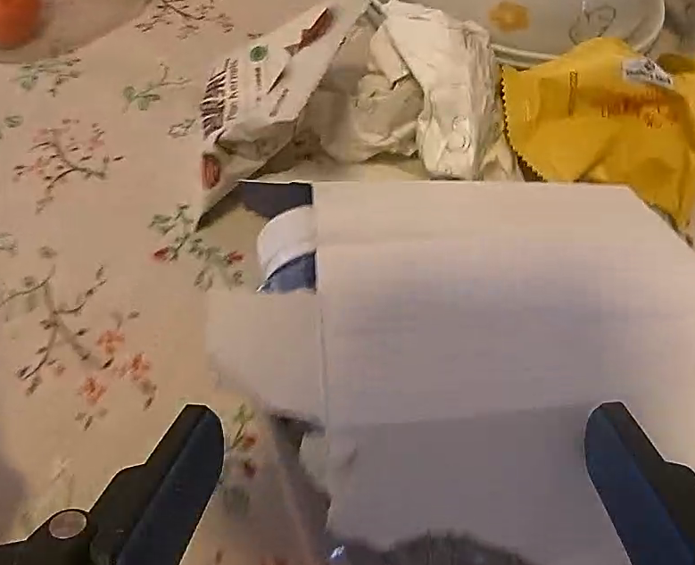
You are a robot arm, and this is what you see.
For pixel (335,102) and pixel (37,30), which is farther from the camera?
Pixel (37,30)
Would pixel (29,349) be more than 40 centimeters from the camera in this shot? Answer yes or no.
No
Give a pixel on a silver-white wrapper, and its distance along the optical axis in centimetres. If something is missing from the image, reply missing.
(448,83), 18 centimeters
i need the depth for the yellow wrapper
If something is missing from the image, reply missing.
20 centimeters
